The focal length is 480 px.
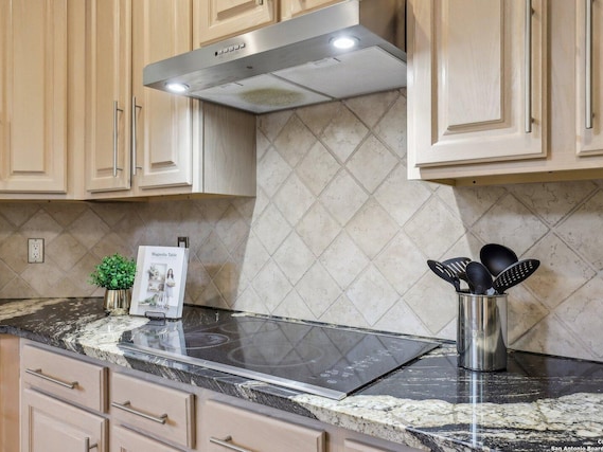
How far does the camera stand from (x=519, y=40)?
105 cm

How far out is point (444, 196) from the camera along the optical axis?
4.87ft

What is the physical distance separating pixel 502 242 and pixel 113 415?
1263 millimetres

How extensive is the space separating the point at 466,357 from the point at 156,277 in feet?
4.00

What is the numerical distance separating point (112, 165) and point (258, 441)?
4.21 ft

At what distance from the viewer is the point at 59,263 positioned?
2.39 m

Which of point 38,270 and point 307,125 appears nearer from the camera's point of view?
point 307,125

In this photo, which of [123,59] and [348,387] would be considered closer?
[348,387]

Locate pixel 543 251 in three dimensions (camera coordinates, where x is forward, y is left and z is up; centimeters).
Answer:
(132, -67, -7)

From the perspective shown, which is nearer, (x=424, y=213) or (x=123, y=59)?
(x=424, y=213)

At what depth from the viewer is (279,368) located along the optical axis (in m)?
1.21

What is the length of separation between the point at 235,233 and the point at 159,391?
836 mm

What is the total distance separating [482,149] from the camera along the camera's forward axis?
1.09 meters

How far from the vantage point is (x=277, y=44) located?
1.24 m

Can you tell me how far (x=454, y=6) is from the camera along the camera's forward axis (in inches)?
44.7

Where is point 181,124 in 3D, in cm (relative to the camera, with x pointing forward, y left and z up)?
(171, 43, 36)

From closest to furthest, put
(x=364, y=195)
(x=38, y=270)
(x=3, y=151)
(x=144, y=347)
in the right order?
1. (x=144, y=347)
2. (x=364, y=195)
3. (x=3, y=151)
4. (x=38, y=270)

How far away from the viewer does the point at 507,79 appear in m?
1.06

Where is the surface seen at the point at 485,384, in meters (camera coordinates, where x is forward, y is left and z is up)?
(1.09, -0.42, -0.36)

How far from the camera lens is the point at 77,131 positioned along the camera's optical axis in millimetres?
2046

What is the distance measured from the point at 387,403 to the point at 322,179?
3.14 ft

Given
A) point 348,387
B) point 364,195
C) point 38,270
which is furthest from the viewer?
point 38,270

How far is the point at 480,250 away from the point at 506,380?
0.39 metres
